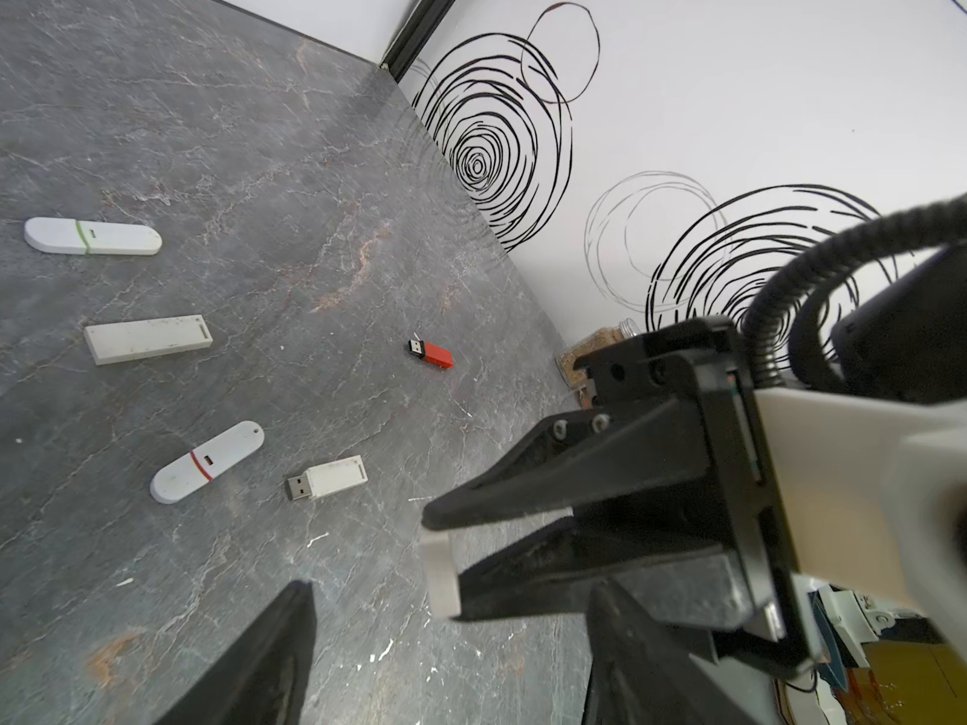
If the image is turned a quarter turn clockwise, does the rectangular drive near [149, 339] end up lower or higher than the uncovered white drive near [324, 478]?
=> Higher.
If the uncovered white drive near [324, 478] tows the rectangular drive near [149, 339] behind it, which way is the pair heading in the image, left or right?
=> Right.
